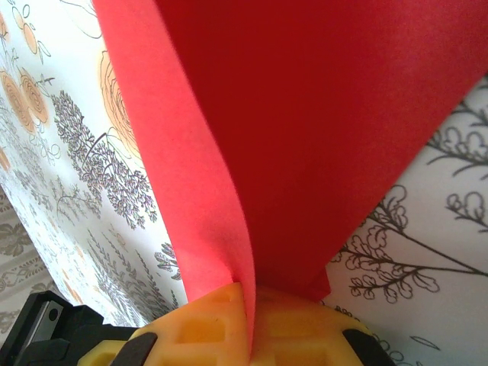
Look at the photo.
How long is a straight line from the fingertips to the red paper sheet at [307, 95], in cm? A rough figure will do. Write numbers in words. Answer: seven centimetres
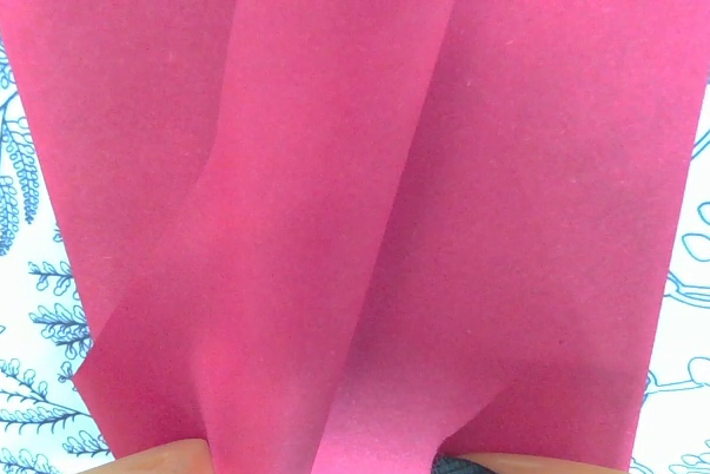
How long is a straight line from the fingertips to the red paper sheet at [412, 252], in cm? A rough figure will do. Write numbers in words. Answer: five centimetres
